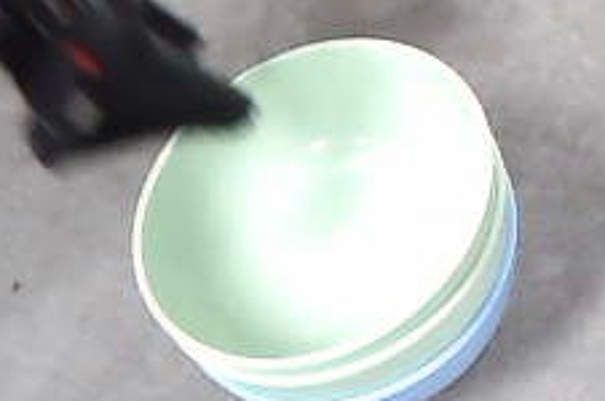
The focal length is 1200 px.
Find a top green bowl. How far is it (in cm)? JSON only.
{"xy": [295, 236], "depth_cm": 48.0}
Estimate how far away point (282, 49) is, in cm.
57.2
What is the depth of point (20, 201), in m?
0.577
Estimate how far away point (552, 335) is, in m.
0.463
